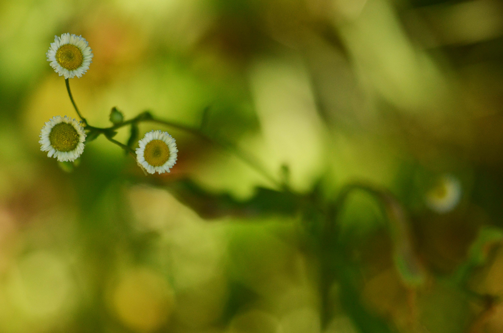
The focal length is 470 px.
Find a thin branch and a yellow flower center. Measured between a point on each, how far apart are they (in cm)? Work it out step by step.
Thin branch: pixel (73, 102), depth ≈ 12.5 cm
Yellow flower center: pixel (63, 137), depth ≈ 13.1 cm
Offset across the image ≈ 1.0 cm
Depth offset = 13.1 − 12.5 = 0.6 cm
Straight-line distance = √(offset across the image² + depth offset²) = √(1.0² + 0.6²) = 1.2 cm
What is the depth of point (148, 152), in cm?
13.5
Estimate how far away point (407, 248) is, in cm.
16.8
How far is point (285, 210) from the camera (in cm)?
17.8
